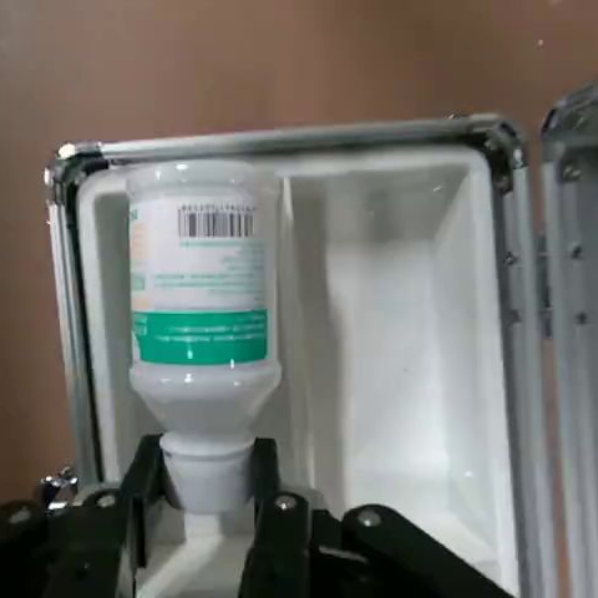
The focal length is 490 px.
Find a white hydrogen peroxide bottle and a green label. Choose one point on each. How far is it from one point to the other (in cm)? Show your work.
White hydrogen peroxide bottle: at (204, 373), depth: about 12.5 cm
Green label: at (222, 336), depth: about 12.6 cm
Gap across the image: about 1.0 cm
Depth gap = 12.6 - 12.5 = 0.1 cm
Distance = sqrt(gap across the image^2 + depth gap^2) = sqrt(1.0^2 + 0.1^2) = 1.0 cm
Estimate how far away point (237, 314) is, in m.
0.128
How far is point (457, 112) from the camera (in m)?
0.281
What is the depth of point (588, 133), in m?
0.155
